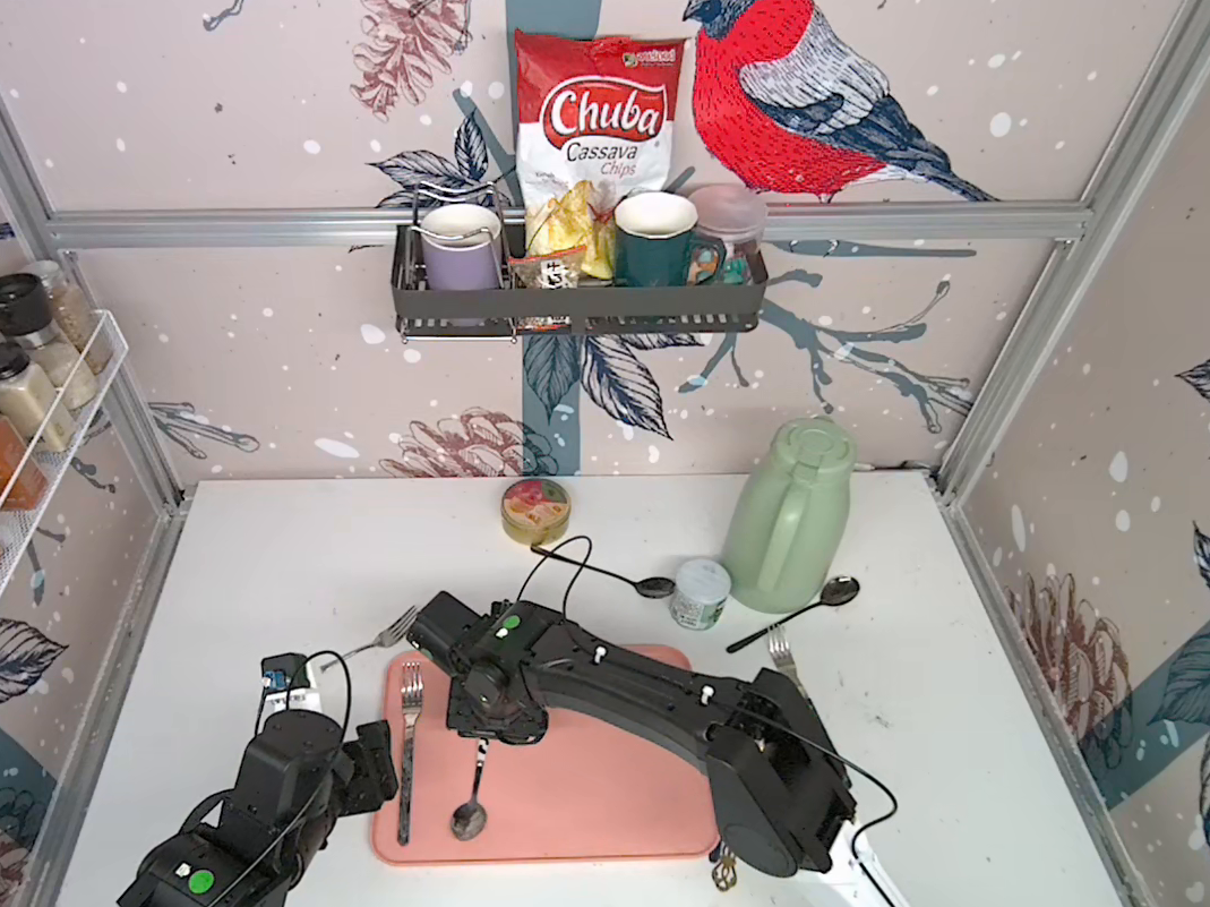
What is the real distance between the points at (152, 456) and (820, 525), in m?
0.924
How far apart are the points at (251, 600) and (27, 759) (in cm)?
31.3
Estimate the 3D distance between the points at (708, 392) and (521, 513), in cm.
32.7
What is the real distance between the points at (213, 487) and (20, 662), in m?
0.402
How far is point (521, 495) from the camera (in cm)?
117.9
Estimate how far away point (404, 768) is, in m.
0.936
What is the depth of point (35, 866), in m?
0.925
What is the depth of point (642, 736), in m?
0.641
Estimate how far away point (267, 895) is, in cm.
54.0
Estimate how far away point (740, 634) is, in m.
1.065
